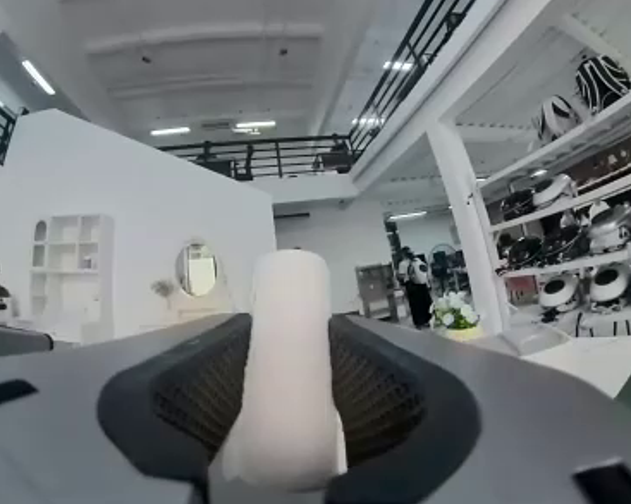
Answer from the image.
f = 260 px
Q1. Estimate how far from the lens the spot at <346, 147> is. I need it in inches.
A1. roughly 203.5 in

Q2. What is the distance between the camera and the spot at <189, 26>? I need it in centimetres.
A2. roughly 383.1 cm

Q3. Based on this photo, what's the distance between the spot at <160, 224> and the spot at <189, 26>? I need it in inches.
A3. roughly 184.9 in

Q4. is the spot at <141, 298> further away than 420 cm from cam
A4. no

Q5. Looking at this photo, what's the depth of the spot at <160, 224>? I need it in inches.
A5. roughly 105.2 in

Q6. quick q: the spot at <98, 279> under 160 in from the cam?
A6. yes

